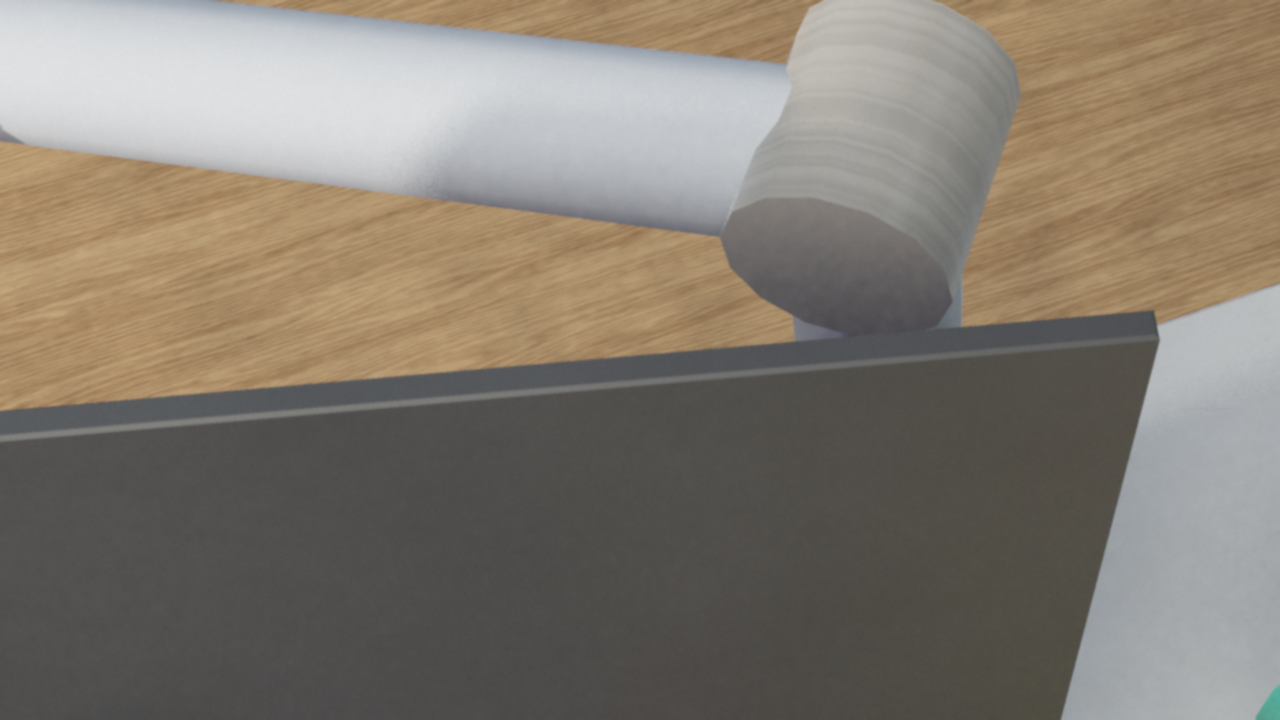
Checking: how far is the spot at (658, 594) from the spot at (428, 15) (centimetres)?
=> 158.6 cm
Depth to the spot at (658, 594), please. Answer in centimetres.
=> 78.7 cm
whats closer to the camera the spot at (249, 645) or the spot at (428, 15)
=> the spot at (249, 645)
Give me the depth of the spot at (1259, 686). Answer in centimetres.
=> 119.8 cm
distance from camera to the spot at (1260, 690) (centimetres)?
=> 119.8 cm
